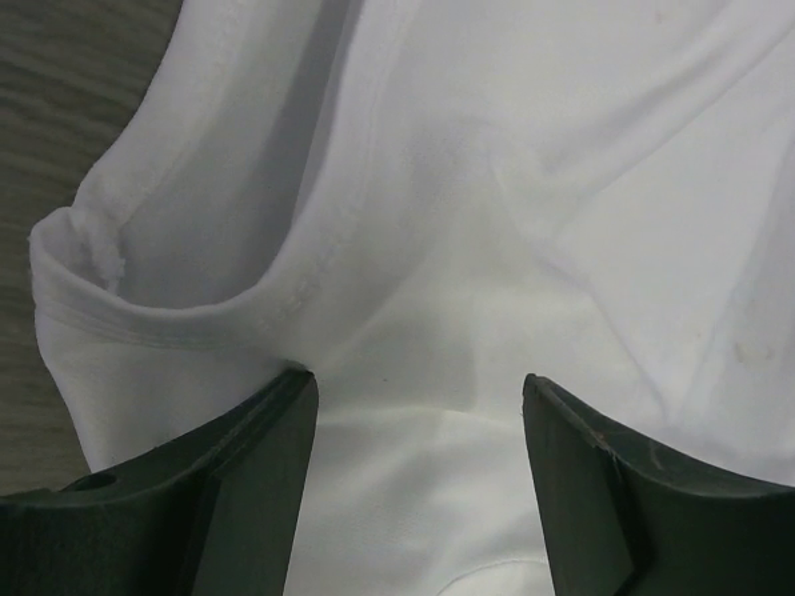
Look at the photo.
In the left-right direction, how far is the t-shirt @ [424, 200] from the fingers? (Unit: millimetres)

right: 3 mm

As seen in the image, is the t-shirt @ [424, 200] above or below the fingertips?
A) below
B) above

B

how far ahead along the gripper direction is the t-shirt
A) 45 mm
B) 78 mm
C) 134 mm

A

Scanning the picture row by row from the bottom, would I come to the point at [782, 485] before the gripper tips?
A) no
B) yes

B

